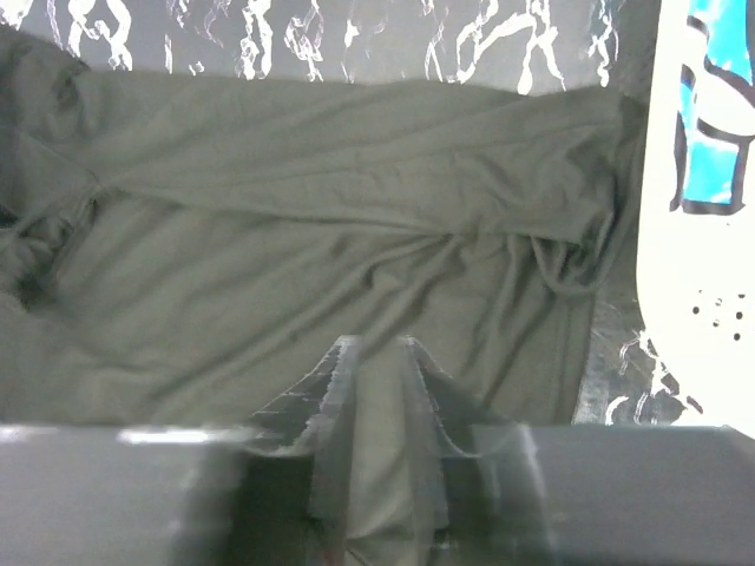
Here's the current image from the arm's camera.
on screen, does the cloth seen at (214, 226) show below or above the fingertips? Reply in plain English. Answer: The cloth seen at (214, 226) appears above the fingertips in the photo.
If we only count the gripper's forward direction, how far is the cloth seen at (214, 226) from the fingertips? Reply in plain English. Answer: Approx. 182 mm.
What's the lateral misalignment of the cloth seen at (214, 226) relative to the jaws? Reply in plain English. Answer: It's 126 mm left.
